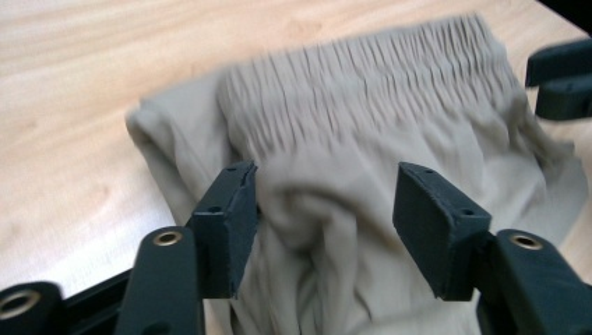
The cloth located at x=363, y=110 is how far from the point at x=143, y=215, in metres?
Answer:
about 0.132 m
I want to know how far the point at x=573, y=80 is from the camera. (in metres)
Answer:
about 0.157 m
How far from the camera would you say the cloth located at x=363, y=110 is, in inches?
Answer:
about 6.1 in
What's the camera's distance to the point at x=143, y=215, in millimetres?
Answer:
about 166 mm
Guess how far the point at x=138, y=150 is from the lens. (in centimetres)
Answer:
about 17.2 cm
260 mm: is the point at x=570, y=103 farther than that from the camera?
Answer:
no
